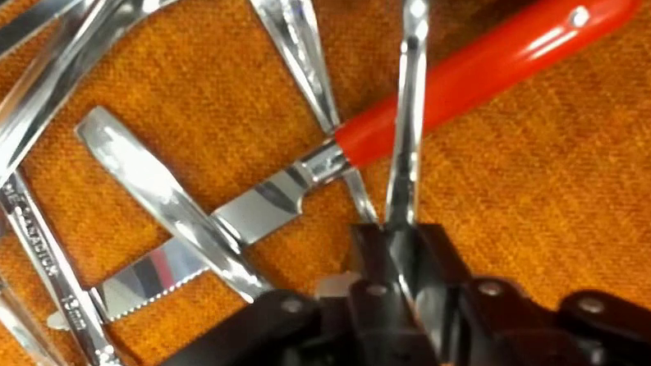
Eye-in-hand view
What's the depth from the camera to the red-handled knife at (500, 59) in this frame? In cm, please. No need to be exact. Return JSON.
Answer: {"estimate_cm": 16}
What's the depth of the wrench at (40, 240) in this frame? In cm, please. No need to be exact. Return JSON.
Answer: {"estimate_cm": 20}
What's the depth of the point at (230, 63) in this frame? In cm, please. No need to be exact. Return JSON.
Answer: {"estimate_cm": 18}
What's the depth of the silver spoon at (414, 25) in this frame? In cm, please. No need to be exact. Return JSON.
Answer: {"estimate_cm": 15}
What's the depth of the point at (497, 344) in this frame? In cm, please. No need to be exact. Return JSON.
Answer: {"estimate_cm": 11}
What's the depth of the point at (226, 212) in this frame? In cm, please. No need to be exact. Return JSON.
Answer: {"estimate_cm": 19}
